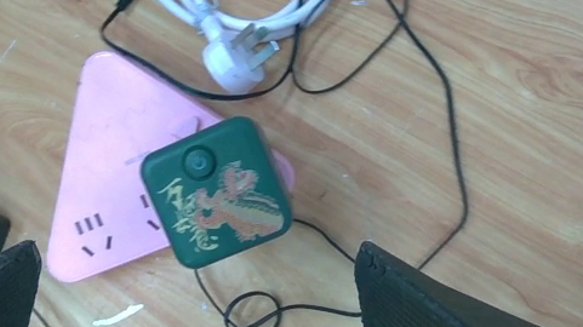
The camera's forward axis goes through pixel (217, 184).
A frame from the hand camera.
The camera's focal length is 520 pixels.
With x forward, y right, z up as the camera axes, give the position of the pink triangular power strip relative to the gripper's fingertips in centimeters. [14.1, -4.0, 5.8]
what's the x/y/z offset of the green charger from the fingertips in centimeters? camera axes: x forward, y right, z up [7.9, 0.6, 1.7]
